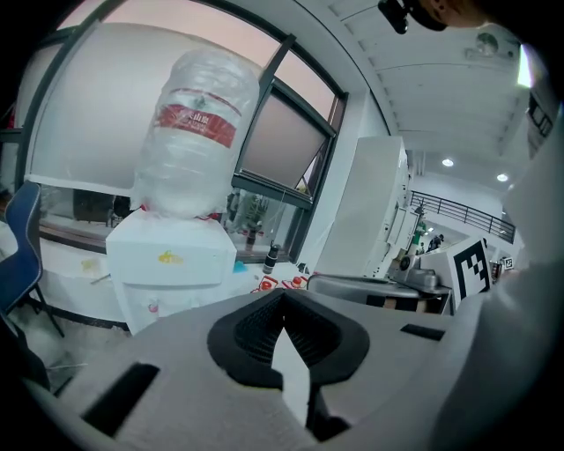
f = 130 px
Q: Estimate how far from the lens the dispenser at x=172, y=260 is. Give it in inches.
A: 9.1 in.
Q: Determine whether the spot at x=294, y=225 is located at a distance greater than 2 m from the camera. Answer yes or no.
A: No.
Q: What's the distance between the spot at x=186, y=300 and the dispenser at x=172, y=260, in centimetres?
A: 16.0 cm.
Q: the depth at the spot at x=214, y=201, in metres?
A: 0.367 m.
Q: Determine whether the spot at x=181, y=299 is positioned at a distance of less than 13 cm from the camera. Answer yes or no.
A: No.
